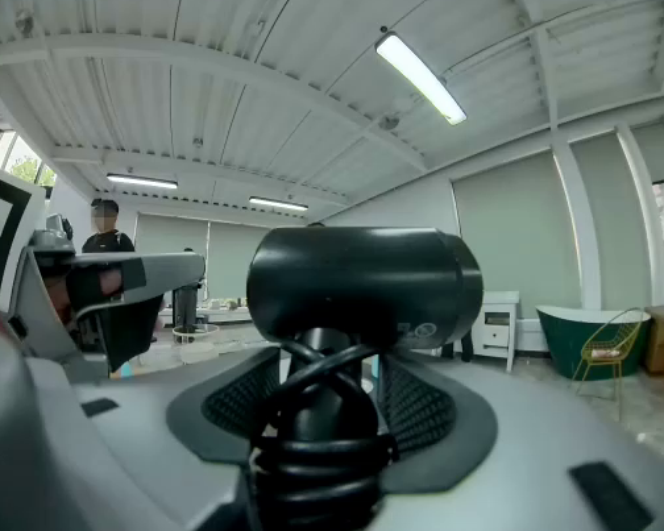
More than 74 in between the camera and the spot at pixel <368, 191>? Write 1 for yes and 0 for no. 1
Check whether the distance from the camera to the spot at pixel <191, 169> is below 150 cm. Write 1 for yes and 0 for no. 0
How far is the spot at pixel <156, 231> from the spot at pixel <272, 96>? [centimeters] ~411.0 cm
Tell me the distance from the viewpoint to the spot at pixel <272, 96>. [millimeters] ~1483 mm
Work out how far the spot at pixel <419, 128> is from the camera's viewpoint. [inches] ~77.0 in
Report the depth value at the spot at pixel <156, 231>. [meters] ~3.581 m
